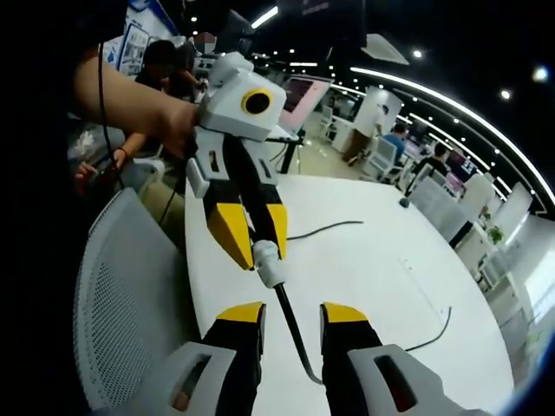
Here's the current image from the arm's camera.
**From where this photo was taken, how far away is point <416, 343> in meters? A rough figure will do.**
0.27

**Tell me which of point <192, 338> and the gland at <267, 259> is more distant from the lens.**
point <192, 338>

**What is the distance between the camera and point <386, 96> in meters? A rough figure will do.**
4.20

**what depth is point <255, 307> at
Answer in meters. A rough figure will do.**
0.09

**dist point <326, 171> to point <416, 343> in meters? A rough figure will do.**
2.87

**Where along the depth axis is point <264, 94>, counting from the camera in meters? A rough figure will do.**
0.13

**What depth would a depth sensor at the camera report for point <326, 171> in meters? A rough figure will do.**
2.92

